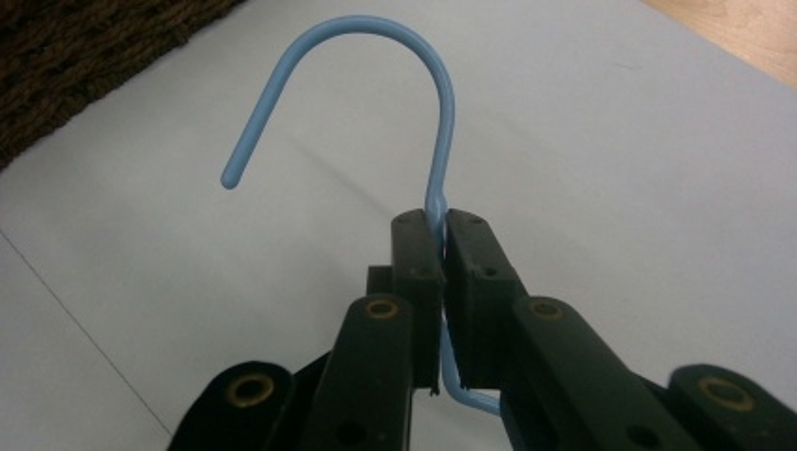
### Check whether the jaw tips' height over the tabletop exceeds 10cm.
No

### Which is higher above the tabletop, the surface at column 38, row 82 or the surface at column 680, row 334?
surface at column 38, row 82

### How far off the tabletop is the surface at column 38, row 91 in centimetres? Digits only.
2

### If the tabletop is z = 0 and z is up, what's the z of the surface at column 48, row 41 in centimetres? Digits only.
3

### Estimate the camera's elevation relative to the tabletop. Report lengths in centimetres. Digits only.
16

